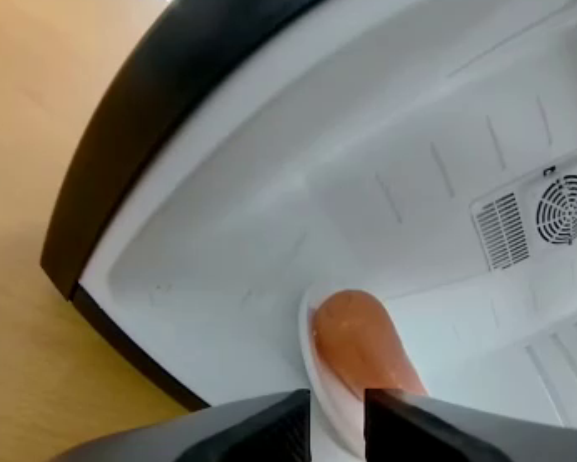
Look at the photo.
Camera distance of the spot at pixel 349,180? Maybe 243 mm.
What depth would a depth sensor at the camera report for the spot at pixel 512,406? It's about 182 mm away.
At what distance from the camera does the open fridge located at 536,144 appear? 172 mm from the camera.
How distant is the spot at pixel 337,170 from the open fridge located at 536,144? It comes to 203 mm.
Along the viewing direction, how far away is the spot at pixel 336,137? Roughly 227 mm.
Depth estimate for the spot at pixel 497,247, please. I'd say 221 mm.
